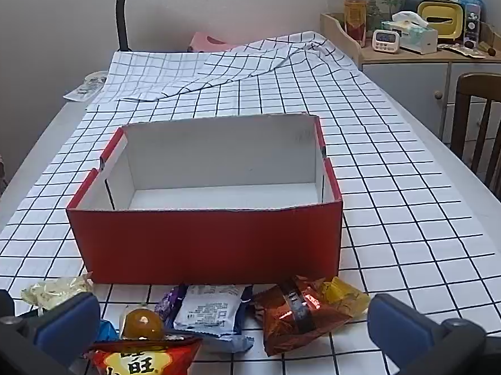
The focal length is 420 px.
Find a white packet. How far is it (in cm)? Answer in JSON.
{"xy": [211, 311], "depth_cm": 40.6}
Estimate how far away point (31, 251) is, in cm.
52.6
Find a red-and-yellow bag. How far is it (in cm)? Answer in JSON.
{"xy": [144, 369], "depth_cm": 29.8}
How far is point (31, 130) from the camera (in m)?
1.394
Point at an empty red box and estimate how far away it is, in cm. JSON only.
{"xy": [211, 242], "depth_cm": 41.6}
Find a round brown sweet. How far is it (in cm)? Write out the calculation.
Pixel: (142, 324)
Edge pixels: (123, 323), (164, 324)
Apparent size = √((164 − 123)² + (324 − 323)²) = 41 px
Real size ≈ 3.9 cm
Depth = focal length × real size / apparent size = 420 × 3.9 / 41 = 40.0 cm
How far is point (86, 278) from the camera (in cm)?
44.4
